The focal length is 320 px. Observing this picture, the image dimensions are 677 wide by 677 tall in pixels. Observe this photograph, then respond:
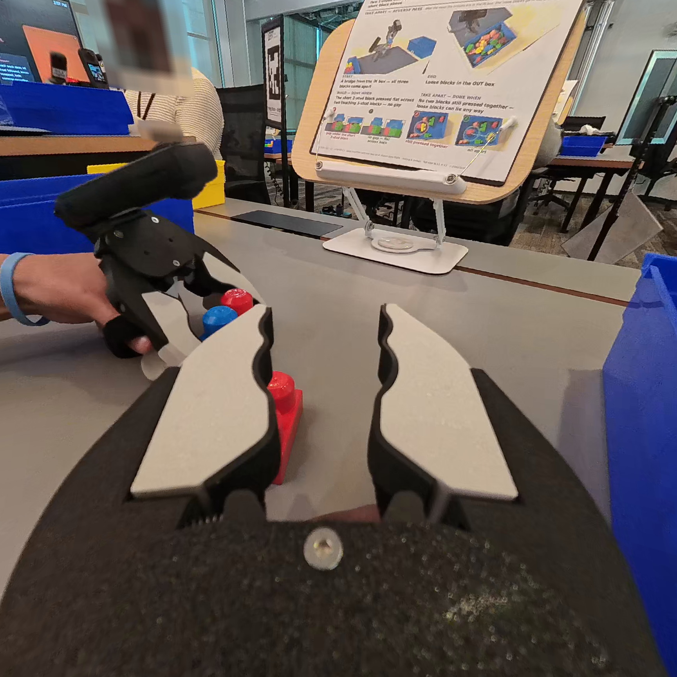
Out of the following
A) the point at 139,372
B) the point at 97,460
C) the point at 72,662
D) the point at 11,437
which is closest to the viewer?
the point at 72,662

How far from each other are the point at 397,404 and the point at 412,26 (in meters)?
0.56

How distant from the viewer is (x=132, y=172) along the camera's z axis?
0.625 feet

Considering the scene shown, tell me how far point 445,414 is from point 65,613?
0.08 m

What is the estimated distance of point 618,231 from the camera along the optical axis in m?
1.86

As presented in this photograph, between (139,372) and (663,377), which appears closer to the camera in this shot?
(663,377)

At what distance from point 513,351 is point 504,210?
150.9cm

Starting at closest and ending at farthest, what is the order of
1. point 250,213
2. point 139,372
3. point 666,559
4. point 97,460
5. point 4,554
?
point 97,460 < point 666,559 < point 4,554 < point 139,372 < point 250,213

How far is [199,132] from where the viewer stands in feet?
3.60

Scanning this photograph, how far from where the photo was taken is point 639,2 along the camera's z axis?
3940 mm

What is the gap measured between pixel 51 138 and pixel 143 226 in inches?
26.32

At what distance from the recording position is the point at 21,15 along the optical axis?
2555 millimetres

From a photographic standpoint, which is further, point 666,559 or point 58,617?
point 666,559

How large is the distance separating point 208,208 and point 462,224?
4.138 ft

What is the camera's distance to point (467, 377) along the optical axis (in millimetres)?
90

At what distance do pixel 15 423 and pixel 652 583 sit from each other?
1.176ft

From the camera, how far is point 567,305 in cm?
40.2

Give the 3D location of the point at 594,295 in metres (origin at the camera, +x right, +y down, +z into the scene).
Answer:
(0.340, -0.058, 0.431)

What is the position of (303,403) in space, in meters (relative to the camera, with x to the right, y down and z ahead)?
(-0.028, 0.050, 0.245)

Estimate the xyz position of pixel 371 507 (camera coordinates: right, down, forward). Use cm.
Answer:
(1.8, 9.5, 18.2)

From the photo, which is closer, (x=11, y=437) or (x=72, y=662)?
(x=72, y=662)

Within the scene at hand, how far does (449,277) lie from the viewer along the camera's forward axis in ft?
1.52

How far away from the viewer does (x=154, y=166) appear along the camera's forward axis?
7.32 inches
